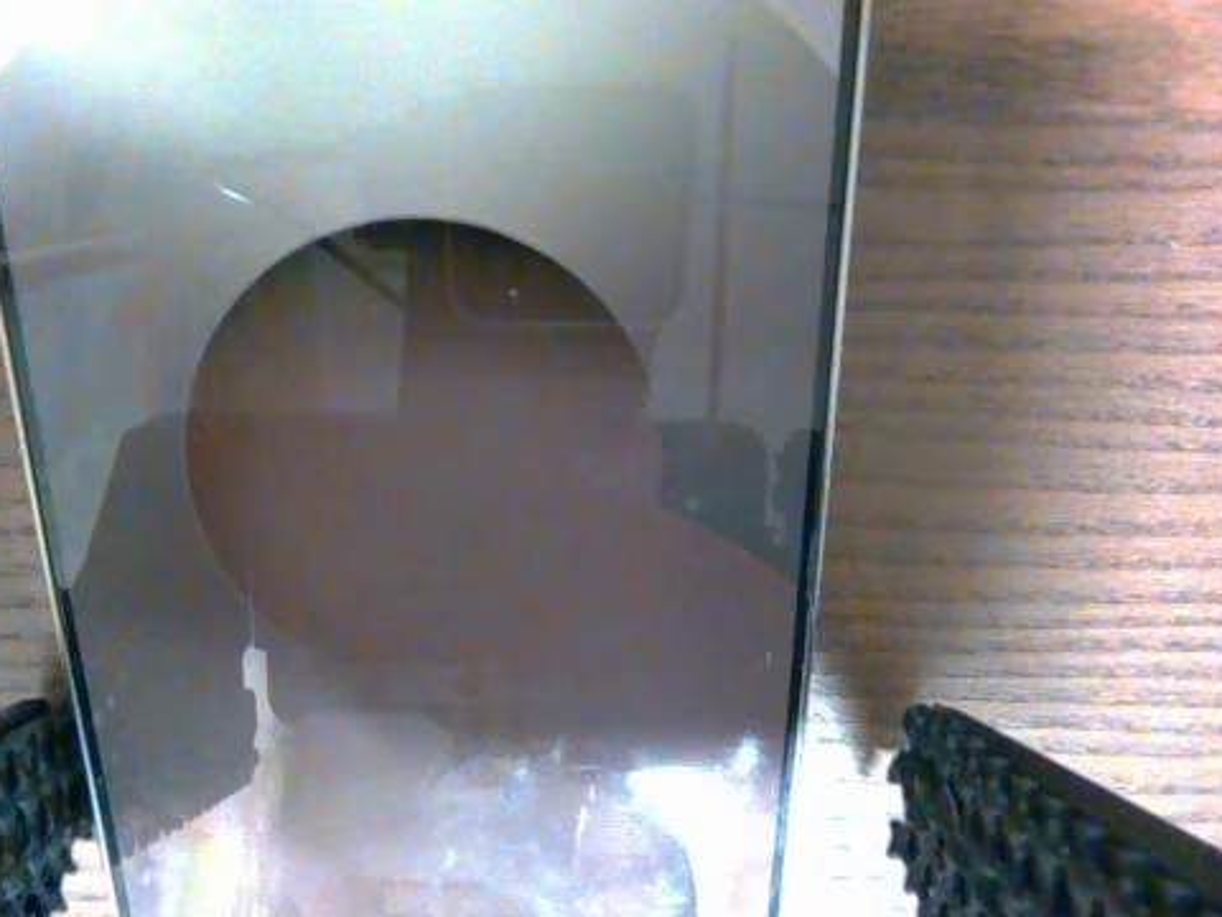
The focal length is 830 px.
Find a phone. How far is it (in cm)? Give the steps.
Location: (416, 243)
Edge pixels: (26, 458), (826, 458)
Apparent size = 826 - 26 = 800 px
Real size ≈ 7.8 cm
Depth = focal length * real size / apparent size = 830 * 7.8 / 800 = 8.1 cm
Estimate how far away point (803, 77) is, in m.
0.070
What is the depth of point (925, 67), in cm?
8.0
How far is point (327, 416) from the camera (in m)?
0.079
